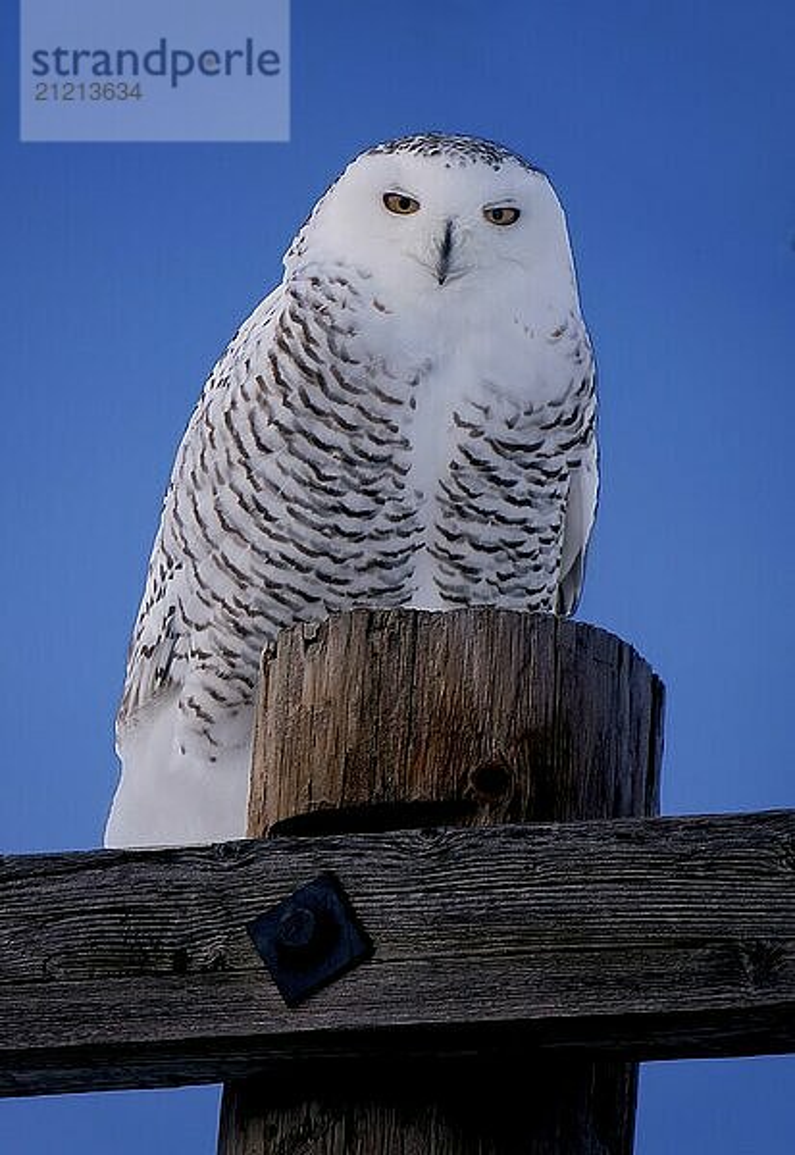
The metal plate on wood measures six centimetres across.
The real-world width of the wooden post located at [447, 770] is close to twenty-two centimetres.
